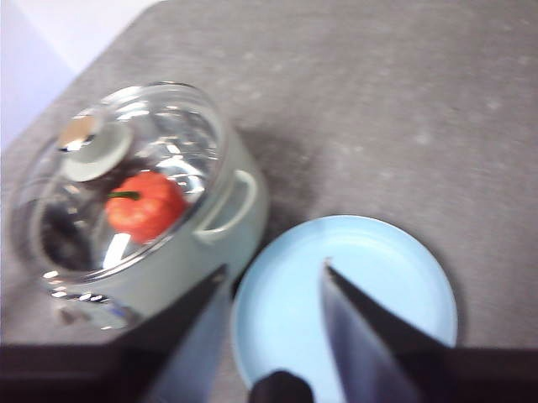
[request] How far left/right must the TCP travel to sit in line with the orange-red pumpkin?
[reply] Left 13.5 centimetres.
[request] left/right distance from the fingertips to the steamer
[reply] Left 5.5 centimetres.
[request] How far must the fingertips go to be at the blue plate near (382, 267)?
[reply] 26.4 centimetres.
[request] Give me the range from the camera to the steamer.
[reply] 31.9 centimetres.
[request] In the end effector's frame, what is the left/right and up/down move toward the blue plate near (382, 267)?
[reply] Right 10.6 centimetres, then down 12.4 centimetres.
